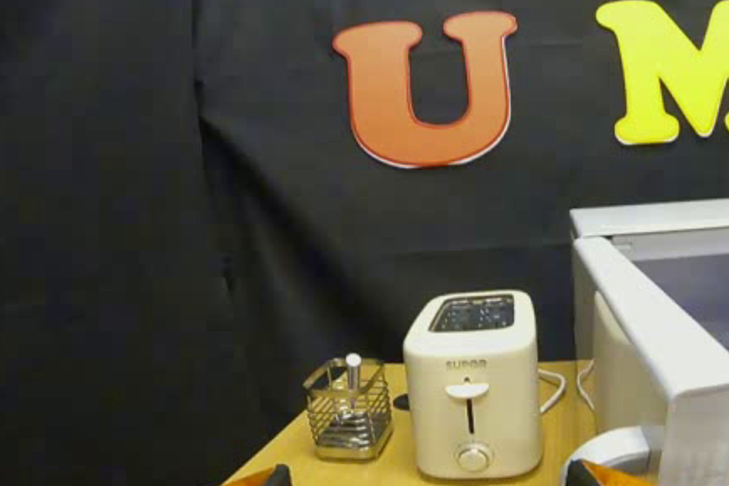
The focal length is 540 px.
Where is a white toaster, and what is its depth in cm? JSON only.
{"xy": [474, 332], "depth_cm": 46.4}
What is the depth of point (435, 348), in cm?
44.3
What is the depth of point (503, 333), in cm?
45.6
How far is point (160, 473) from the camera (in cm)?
73.6
